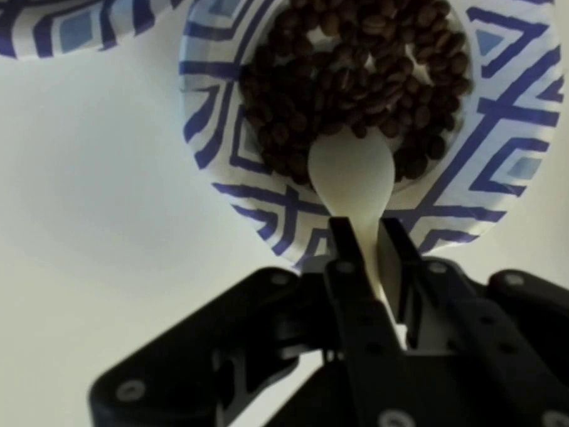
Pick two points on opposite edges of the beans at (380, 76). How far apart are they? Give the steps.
Physical size ≈ 9.5 cm
Edge pixels: (240, 85), (468, 71)
Size in the image = √((468 − 240)² + (85 − 71)²) = 228 px
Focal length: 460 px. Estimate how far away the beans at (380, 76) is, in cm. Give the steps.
Depth = focal length × physical size ÷ size in the image = 460 × 9.5 ÷ 228 = 19.2 cm
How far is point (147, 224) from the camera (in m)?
0.205
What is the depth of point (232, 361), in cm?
10.0
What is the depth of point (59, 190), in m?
0.193
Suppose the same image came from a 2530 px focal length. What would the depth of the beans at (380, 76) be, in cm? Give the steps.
Depth = focal length × physical size ÷ size in the image = 2530 × 9.5 ÷ 228 = 105.4 cm
